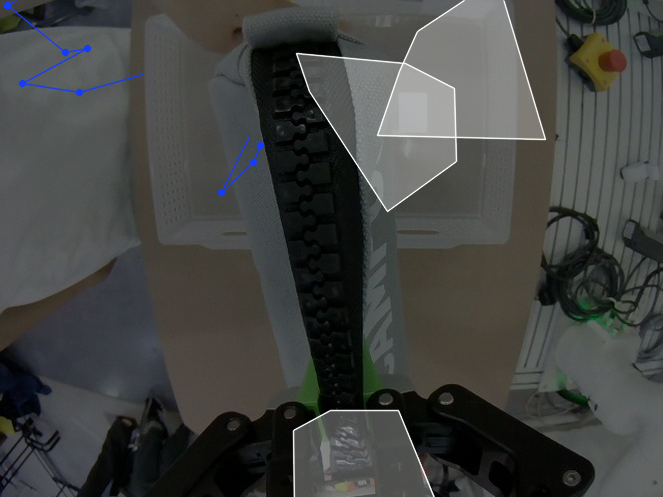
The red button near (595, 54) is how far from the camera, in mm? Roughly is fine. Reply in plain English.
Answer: The depth of the red button near (595, 54) is 435 mm.
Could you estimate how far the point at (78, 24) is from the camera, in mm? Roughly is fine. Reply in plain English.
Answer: The distance between the lens and the point at (78, 24) is 1187 mm.
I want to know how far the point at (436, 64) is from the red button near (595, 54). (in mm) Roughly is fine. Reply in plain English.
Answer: The Euclidean distance from the point at (436, 64) to the red button near (595, 54) measures 308 mm.
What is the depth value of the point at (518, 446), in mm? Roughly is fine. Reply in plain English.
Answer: The distance from the camera to the point at (518, 446) is 78 mm.
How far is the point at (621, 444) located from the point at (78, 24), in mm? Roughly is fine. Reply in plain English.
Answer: The point at (621, 444) and the point at (78, 24) are 3400 mm apart.
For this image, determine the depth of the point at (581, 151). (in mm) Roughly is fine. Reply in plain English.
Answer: The camera sees the point at (581, 151) at a depth of 547 mm.
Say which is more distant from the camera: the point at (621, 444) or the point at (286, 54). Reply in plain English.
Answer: Of the point at (621, 444) and the point at (286, 54), the one with the larger depth is the point at (621, 444).
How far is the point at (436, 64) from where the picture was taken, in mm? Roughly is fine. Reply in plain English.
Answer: Along the camera's viewing axis, the point at (436, 64) is 413 mm out.
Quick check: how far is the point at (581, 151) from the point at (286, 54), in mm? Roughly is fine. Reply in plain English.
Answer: The vector from the point at (581, 151) to the point at (286, 54) has a length of 655 mm.
